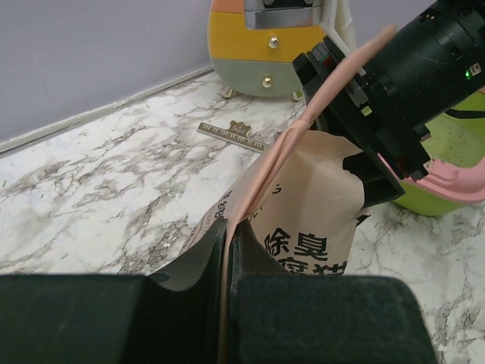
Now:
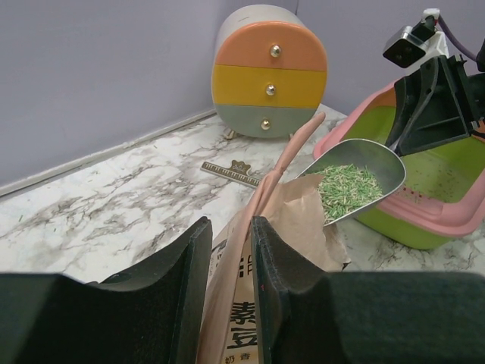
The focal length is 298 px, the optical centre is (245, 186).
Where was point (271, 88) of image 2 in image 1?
[274, 40]
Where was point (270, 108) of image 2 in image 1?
[272, 64]
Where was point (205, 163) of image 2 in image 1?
[202, 124]
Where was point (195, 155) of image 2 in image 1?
[191, 116]
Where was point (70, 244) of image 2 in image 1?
[59, 211]
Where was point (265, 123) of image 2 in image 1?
[267, 80]
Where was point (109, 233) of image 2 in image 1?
[101, 199]
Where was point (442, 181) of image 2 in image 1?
[452, 145]
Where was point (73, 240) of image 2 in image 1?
[63, 206]
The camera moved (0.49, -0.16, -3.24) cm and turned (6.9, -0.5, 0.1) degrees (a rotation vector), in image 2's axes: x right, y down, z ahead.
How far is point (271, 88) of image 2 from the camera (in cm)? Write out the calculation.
Match in image 1: (274, 40)
Lens distortion: small
Without the rotation = (274, 40) rotated by (-6.9, 0.5, -0.1) degrees = (275, 82)
Disparity in y = 82 - 88 = -6 px, too small to triangulate
Depth ≈ 58.1 cm
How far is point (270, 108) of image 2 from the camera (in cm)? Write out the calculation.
Match in image 1: (272, 64)
Lens distortion: small
Without the rotation = (272, 64) rotated by (-6.9, 0.5, -0.1) degrees = (273, 104)
Disparity in y = 104 - 108 = -4 px, too small to triangulate
Depth ≈ 61.9 cm
